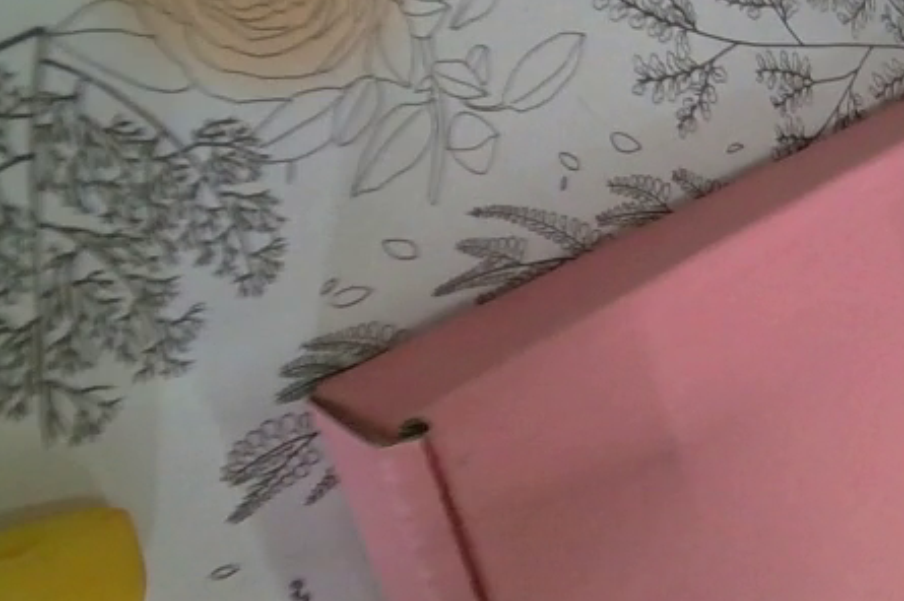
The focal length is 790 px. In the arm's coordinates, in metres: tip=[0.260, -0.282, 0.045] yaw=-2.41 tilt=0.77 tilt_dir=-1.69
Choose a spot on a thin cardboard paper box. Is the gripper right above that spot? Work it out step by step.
Thin cardboard paper box: pixel (659, 516)
Spot straight below the gripper: (523, 533)
Gap right in the picture ≈ 0.023 m
Gap up in the picture ≈ -0.002 m
Picture right, in the arm's axes = (cos(yaw), sin(yaw)) = (cos(-2.41), sin(-2.41)) = (-0.744, -0.668)
Picture up, in the arm's axes = (-sin(yaw), cos(yaw)) = (0.668, -0.744)
Move = gap right * picture right + gap up * picture up = 0.023 * (-0.744, -0.668) + (-0.002) * (0.668, -0.744) = (-0.018, -0.014) m
Goal = tip + move = (0.260, -0.282) + (-0.018, -0.014) = (0.242, -0.296) m
Distance to move = sqrt((-0.018)^2 + (-0.014)^2) = 0.023 m
Lined up (within 0.02 m)? 0.023 >= 0.02, so no
